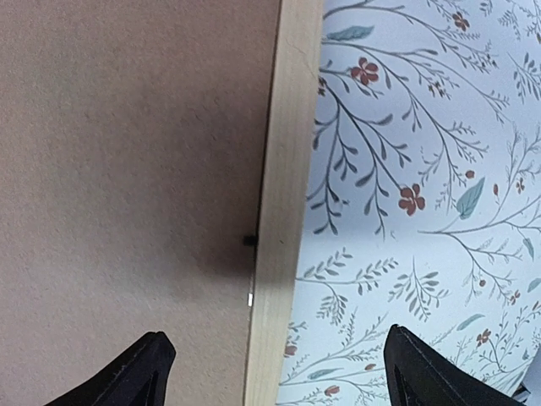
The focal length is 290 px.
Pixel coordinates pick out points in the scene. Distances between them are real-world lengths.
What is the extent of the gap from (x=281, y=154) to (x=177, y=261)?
6.6 centimetres

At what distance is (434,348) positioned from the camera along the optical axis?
17.8 centimetres

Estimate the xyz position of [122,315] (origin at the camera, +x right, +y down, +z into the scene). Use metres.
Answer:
(-0.075, 0.058, 0.124)

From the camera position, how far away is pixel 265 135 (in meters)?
0.12

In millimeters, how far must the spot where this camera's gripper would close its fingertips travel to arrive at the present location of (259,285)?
36

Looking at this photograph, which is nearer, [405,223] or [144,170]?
[144,170]

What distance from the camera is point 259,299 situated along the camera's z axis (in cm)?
12.6

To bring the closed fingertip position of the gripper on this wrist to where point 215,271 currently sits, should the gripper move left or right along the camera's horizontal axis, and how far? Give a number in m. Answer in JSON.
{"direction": "left", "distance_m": 0.027}

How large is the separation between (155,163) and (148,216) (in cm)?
2.3

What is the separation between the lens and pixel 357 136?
0.466 ft

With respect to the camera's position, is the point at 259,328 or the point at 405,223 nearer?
the point at 259,328

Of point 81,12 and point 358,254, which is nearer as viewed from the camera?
point 81,12

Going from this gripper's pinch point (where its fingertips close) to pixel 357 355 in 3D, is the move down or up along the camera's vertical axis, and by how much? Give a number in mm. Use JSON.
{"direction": "down", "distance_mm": 50}

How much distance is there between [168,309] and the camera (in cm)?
12.6

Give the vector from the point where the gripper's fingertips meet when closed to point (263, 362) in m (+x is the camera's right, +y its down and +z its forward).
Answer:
(-0.006, 0.032, 0.043)

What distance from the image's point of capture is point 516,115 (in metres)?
0.15

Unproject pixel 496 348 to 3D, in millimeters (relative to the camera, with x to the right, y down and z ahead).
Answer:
(216, 140, 193)

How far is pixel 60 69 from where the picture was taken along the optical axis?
0.10m

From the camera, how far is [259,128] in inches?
4.59

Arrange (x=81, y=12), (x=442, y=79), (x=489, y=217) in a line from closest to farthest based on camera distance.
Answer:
(x=81, y=12), (x=442, y=79), (x=489, y=217)

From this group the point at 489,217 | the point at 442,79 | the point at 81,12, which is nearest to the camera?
the point at 81,12

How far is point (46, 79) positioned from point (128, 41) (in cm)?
4.6

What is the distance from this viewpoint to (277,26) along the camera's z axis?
10.8 cm

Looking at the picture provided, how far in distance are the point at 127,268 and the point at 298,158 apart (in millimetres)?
92

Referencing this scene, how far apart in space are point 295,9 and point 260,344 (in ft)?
0.52

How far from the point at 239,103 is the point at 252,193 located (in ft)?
0.12

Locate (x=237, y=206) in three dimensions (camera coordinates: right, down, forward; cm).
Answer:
(-1.5, 0.2, 12.1)
